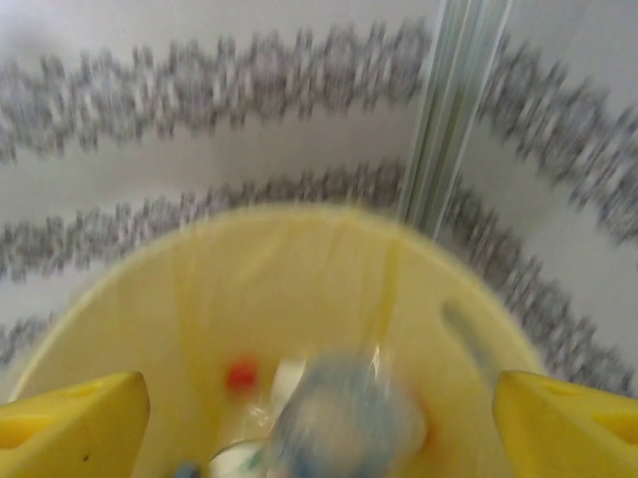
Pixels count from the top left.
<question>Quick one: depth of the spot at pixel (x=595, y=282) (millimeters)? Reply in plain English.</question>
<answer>The spot at pixel (x=595, y=282) sits 266 millimeters from the camera.</answer>
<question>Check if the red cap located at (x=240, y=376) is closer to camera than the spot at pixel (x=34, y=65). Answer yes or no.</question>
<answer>No</answer>
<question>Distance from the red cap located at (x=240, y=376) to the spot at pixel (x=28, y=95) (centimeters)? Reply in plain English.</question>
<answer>The spot at pixel (x=28, y=95) and the red cap located at (x=240, y=376) are 29.2 centimeters apart.</answer>
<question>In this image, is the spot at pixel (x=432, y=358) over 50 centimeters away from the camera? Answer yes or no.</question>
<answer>No</answer>
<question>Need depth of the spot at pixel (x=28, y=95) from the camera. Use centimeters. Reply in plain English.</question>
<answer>The depth of the spot at pixel (x=28, y=95) is 27.7 centimeters.</answer>
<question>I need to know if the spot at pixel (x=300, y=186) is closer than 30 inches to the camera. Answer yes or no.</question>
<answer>Yes</answer>
